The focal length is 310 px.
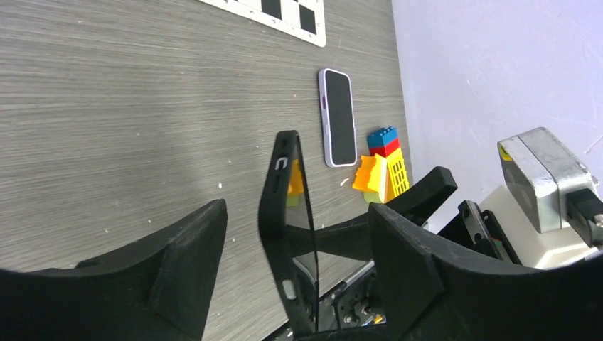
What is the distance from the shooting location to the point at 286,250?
146 millimetres

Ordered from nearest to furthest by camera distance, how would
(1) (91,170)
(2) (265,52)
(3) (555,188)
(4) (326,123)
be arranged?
1. (3) (555,188)
2. (1) (91,170)
3. (2) (265,52)
4. (4) (326,123)

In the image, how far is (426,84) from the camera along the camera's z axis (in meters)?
0.70

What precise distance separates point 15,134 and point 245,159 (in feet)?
0.65

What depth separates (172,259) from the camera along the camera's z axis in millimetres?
88

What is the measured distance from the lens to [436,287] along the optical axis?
7.5 cm

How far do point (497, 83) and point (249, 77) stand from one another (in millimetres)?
520

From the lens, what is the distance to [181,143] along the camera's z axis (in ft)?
0.99

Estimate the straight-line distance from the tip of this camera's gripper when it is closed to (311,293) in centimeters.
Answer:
6.5

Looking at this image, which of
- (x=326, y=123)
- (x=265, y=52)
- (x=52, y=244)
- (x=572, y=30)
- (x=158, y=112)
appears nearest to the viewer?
(x=52, y=244)

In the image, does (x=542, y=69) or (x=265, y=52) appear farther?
(x=542, y=69)

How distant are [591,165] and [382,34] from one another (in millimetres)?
457

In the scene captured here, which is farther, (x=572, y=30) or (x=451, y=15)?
(x=451, y=15)

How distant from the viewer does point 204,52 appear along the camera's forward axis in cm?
32.6

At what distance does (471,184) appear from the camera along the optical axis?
2.204 feet

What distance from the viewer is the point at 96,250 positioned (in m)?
0.24

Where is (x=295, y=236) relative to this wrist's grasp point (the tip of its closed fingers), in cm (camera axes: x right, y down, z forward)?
(0.0, 1.6, 1.3)

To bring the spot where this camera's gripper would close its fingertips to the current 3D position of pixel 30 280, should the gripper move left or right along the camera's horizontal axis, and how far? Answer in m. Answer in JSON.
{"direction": "left", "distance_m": 0.035}

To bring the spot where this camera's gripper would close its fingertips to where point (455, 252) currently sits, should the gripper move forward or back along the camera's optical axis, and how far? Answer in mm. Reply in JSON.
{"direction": "back", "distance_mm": 66}

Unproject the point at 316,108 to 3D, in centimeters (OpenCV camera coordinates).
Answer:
(2.2, -9.5, 46.3)

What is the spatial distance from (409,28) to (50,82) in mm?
693

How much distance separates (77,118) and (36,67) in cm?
4.3

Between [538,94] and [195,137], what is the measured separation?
2.044 ft

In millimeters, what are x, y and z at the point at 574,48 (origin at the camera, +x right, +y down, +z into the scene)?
(478, -215, 532)

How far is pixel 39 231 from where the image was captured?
0.715 ft

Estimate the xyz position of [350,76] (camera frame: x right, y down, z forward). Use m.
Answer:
(0.086, -0.167, 0.539)

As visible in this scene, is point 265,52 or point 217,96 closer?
point 217,96
